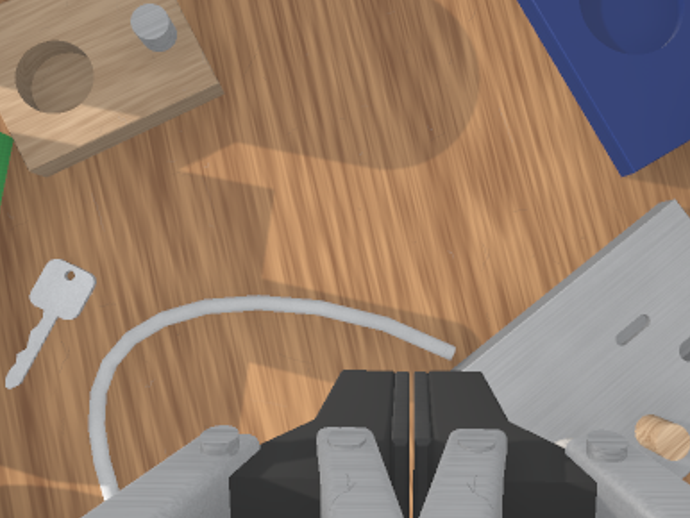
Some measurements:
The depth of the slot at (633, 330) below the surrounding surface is 0.003 meters.
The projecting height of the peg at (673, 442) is 0.017 meters.
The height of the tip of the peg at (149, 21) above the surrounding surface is 0.014 meters.
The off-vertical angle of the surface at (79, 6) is 90°.
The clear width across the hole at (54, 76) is 0.030 meters.
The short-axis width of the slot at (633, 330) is 0.006 meters.
